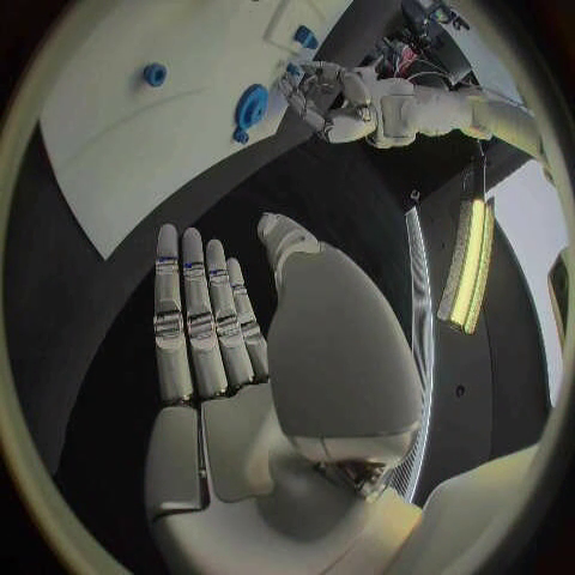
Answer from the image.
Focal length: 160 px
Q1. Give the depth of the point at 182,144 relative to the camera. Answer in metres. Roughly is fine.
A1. 0.13 metres.

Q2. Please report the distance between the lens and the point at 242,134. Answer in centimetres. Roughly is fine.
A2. 20 centimetres.

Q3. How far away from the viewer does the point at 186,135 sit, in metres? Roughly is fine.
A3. 0.13 metres.

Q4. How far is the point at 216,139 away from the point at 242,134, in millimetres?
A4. 47 millimetres.

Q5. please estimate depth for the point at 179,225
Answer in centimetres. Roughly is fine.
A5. 25 centimetres.

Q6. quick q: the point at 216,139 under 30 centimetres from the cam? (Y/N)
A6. Y.

